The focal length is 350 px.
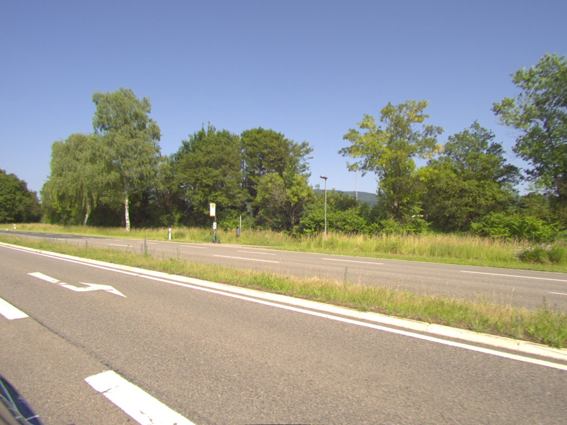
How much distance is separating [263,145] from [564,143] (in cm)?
2750

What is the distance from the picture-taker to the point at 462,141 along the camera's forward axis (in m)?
30.1

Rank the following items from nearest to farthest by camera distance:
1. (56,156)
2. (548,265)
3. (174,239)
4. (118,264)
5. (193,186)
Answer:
1. (118,264)
2. (548,265)
3. (174,239)
4. (193,186)
5. (56,156)

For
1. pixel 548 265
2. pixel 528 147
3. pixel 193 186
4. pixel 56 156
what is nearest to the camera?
pixel 548 265

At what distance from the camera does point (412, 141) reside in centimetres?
3353

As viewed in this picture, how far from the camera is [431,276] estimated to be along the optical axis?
36.3 feet

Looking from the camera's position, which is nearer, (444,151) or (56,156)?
(444,151)

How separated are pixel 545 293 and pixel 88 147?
1900 inches

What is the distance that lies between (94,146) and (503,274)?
152 ft

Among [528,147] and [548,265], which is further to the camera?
[528,147]

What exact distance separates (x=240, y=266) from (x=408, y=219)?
22.0 meters

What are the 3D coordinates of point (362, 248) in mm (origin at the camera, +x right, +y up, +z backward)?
(4682, -2076, -21002)

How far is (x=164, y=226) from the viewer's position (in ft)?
173

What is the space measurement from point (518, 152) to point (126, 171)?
3961 cm

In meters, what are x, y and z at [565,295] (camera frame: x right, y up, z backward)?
(6.30, -1.81, -7.90)

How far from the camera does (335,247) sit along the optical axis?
22.1 m

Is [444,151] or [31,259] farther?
[444,151]

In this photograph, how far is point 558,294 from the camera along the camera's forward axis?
8034 millimetres

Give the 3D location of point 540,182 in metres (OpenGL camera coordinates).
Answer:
(19.04, 2.18, -26.24)

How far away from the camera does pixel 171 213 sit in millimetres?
53235

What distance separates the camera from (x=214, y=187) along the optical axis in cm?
4237

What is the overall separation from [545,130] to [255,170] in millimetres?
28118

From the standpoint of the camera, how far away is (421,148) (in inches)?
1240
